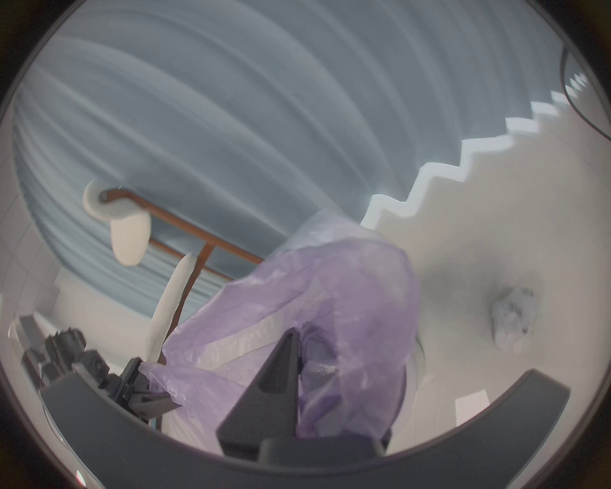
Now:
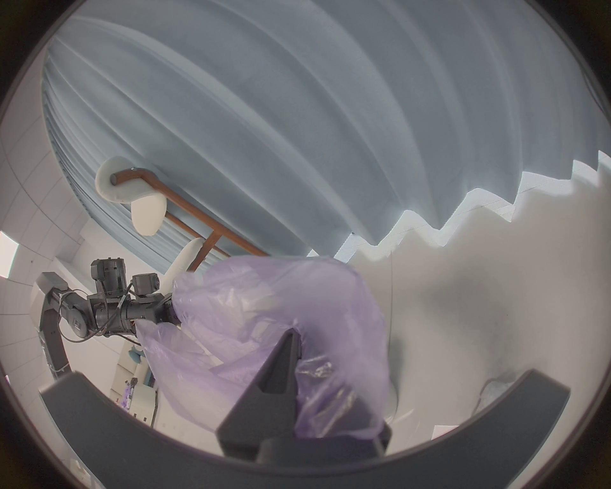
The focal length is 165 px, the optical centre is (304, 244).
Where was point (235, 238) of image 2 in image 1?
[228, 246]
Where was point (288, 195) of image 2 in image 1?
[273, 198]
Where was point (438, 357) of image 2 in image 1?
[439, 300]
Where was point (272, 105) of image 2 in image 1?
[255, 118]
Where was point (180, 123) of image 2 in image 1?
[166, 141]
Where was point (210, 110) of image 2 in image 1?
[194, 128]
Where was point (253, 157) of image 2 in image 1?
[238, 168]
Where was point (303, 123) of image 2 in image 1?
[283, 132]
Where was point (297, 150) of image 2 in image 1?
[280, 154]
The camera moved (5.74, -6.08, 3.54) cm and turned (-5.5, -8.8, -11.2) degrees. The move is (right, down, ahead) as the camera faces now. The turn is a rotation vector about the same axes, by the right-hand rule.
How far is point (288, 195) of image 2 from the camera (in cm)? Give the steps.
Match in image 1: (273, 198)
Lens distortion: small
Without the rotation = (273, 198) rotated by (5.5, 8.8, 11.2) degrees = (309, 178)
Disparity in x = 309 - 288 = 21 px
Pixels from centre = 309 - 304 = 5 px
Depth = (focal length * move right - pixels from centre * move ahead) / disparity = (165 * 5.74 - 5 * 3.54) / 21 = (947.1 - 17.7) / 21 = 929.4 / 21 = 44.3 cm
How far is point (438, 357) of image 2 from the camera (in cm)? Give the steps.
Match in image 1: (439, 300)
Lens distortion: too large to triangulate
Estimated depth ~ 22.2 cm
